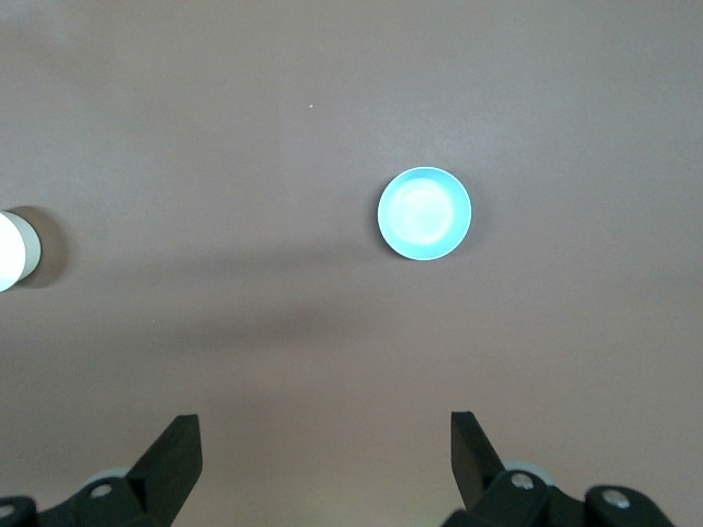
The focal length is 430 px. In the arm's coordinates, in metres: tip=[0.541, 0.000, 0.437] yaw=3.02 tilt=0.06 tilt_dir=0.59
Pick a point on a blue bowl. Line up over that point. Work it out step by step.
Blue bowl: pixel (423, 213)
Spot straight below the gripper: (358, 258)
Error right in the image ≈ 0.089 m
Error up in the image ≈ 0.062 m
Image right, in the arm's axes = (cos(yaw), sin(yaw)) = (cos(3.02), sin(3.02)) = (-0.993, 0.121)
Image up, in the arm's axes = (-sin(yaw), cos(yaw)) = (-0.121, -0.993)
Move = error right · image right + error up · image up = 0.089 · (-0.993, 0.121) + 0.062 · (-0.121, -0.993) = (-0.096, -0.051) m
Target = tip + move = (0.541, 0.000) + (-0.096, -0.051) = (0.445, -0.051) m
Length of the move = √((-0.096)² + (-0.051)²) = 0.109 m
Lined up before the move (within 0.02 m)? 0.109 ≥ 0.02, so no
